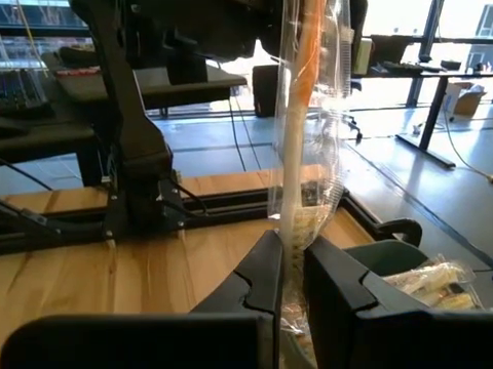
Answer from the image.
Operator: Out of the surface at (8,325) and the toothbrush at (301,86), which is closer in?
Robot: toothbrush at (301,86)
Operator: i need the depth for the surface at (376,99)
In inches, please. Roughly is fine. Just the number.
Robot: 151
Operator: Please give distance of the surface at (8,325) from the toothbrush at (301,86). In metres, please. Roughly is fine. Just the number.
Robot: 0.45
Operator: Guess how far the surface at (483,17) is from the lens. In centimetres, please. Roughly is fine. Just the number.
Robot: 386
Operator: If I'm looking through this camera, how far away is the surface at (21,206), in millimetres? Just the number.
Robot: 603
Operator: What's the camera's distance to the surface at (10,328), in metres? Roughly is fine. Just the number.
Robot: 0.39
